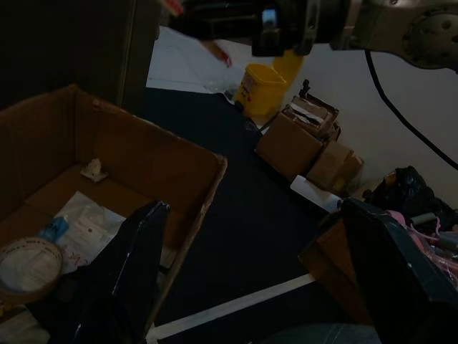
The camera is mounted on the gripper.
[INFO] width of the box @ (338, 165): 0.17 meters.
